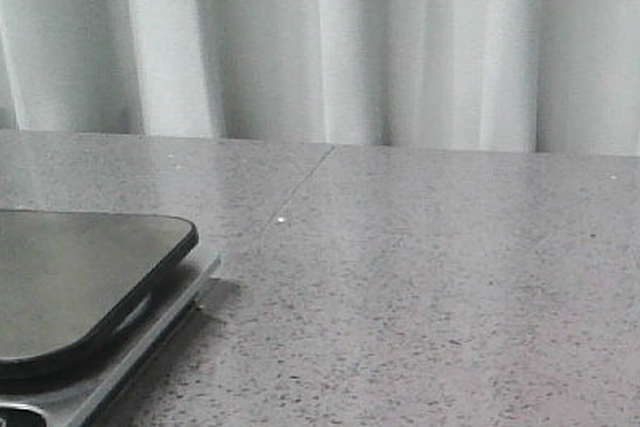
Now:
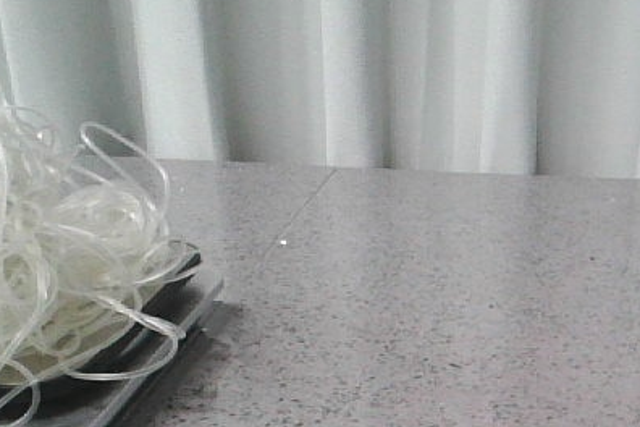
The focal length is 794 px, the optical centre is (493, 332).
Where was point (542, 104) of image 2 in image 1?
[542, 80]
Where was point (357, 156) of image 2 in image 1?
[356, 133]
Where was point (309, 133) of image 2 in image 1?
[307, 110]
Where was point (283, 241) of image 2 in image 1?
[281, 218]
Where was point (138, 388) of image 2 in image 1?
[133, 365]
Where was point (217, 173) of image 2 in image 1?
[214, 151]
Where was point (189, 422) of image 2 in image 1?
[187, 399]
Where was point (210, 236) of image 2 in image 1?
[208, 213]
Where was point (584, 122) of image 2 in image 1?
[585, 98]
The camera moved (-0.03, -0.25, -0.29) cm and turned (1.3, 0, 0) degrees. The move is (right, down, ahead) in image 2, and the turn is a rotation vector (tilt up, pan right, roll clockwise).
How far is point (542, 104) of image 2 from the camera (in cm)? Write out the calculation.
Match in image 1: (542, 80)
Lens distortion: small
Without the rotation = (542, 80) rotated by (-1.3, 0, 0) degrees = (542, 100)
Disparity in y = 100 - 104 = -4 px, too small to triangulate
Estimated depth ~ 69.5 cm
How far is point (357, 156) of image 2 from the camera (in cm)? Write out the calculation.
Match in image 1: (356, 133)
Lens distortion: small
Without the rotation = (356, 133) rotated by (-1.3, 0, 0) degrees = (357, 152)
Disparity in y = 152 - 156 = -4 px, too small to triangulate
Estimated depth ~ 69.4 cm
